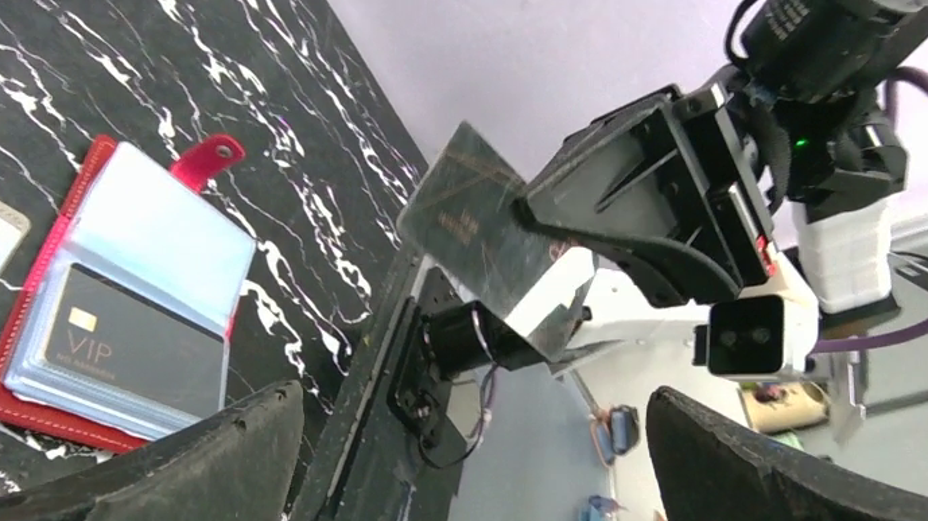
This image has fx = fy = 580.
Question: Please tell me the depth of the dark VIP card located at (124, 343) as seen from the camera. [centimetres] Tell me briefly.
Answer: Roughly 26.8 cm.

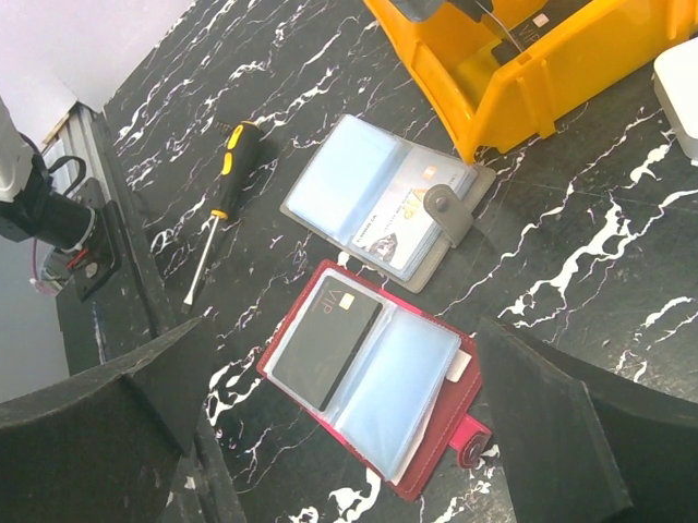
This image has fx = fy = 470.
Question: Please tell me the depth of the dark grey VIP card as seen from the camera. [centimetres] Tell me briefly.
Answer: Roughly 34.1 cm.

